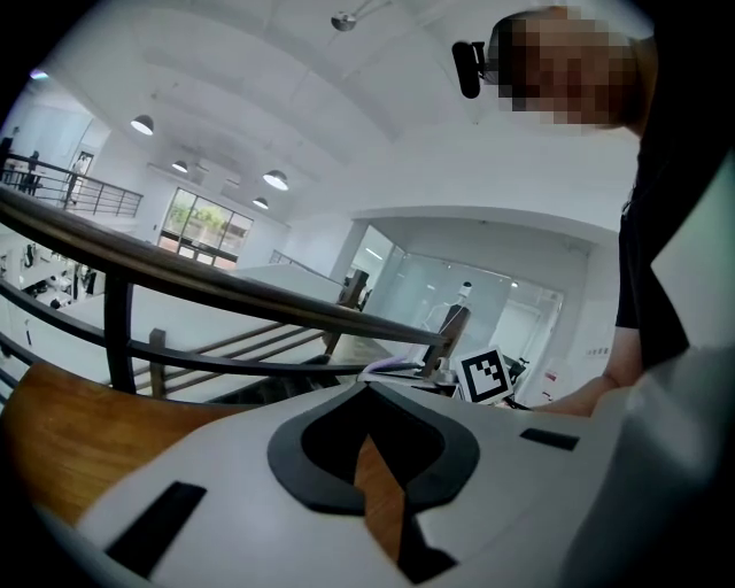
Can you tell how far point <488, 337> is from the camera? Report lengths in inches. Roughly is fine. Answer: 102 inches
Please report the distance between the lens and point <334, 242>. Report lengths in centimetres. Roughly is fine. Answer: 351 centimetres
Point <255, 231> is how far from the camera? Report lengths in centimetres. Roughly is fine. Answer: 586 centimetres
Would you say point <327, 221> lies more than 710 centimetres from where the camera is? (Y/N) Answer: N
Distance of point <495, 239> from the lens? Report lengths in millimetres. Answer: 2458 millimetres
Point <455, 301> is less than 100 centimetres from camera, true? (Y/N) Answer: N
